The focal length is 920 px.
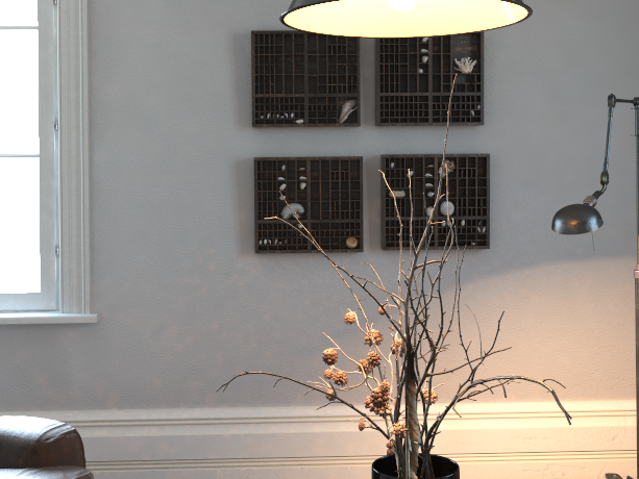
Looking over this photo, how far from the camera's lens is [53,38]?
3.98m

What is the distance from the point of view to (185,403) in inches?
160

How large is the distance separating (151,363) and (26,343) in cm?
54

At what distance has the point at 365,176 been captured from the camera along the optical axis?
13.2 ft

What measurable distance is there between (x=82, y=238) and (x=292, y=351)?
1025 millimetres

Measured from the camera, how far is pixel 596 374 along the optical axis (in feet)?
13.6

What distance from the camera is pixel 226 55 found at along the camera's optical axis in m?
3.97

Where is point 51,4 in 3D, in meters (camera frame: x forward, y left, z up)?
(3.96, 1.17, 1.02)

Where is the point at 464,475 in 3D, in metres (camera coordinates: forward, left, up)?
(4.10, -0.63, -1.02)

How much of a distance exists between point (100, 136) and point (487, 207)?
1700mm

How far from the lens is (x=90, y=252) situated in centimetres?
398

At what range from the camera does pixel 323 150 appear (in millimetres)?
4020

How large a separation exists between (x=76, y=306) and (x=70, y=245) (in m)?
0.27

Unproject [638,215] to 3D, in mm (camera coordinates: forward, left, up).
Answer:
(3301, -1135, 88)

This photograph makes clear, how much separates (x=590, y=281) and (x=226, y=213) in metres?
1.63

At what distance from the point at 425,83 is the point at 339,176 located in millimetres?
561

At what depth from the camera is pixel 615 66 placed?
405 centimetres

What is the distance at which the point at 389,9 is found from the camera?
2.05 m
